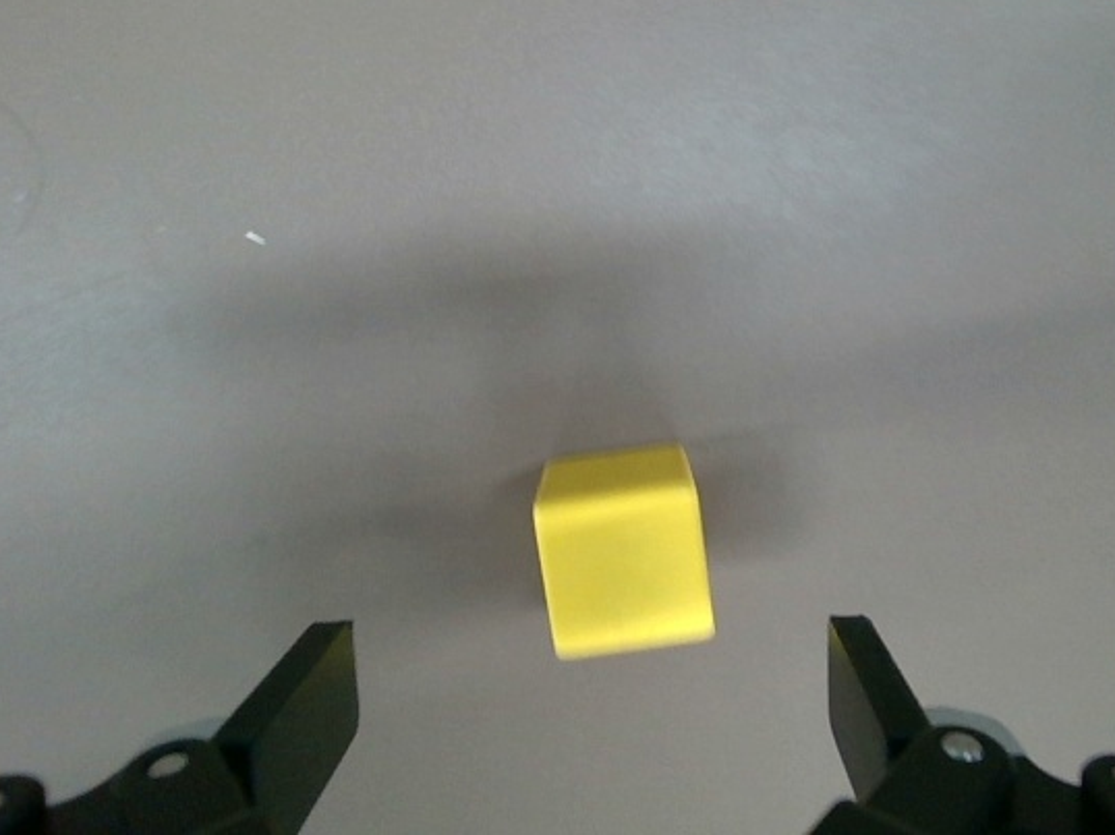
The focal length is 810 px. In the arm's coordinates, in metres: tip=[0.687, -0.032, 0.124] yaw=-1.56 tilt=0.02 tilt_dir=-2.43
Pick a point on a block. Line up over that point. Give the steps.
Block: at (624, 552)
Going straight down, the gripper lands at: (603, 502)
Offset right in the image ~ 0.007 m
Offset up in the image ~ -0.015 m
Image right, in the arm's axes = (cos(yaw), sin(yaw)) = (cos(-1.56), sin(-1.56)) = (0.011, -1.000)
Image up, in the arm's axes = (-sin(yaw), cos(yaw)) = (1.000, 0.011)
Move = offset right * image right + offset up * image up = 0.007 * (0.011, -1.000) + (-0.015) * (1.000, 0.011) = (-0.015, -0.007) m
New position = tip + move = (0.687, -0.032) + (-0.015, -0.007) = (0.672, -0.039) m
Length of the move = sqrt((-0.015)**2 + (-0.007)**2) = 0.017 m
Already lined up (within 0.02 m)? 0.017 < 0.02, so yes
